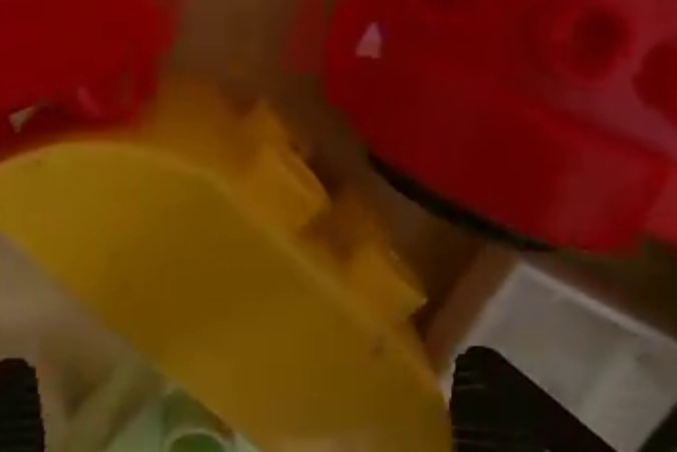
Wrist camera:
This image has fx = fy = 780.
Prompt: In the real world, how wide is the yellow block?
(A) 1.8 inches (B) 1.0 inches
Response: B

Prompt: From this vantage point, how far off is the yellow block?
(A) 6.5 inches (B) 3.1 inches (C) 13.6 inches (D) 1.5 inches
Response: B

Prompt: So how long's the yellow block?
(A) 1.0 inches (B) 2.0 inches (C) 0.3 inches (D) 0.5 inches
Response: B

